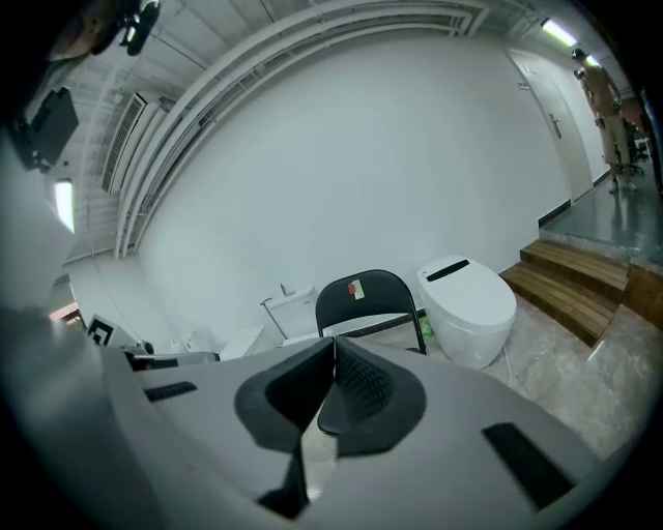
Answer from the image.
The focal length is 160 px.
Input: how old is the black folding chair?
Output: Can't tell the chair's age from a photo.
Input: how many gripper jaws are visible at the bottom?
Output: Two jaws
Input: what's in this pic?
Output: A fisheye view past a gripper's black jaws into a white-walled room with a black chair, a white toilet, wooden steps on the right and pipes along the ceiling.
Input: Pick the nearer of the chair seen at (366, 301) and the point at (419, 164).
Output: the chair seen at (366, 301)
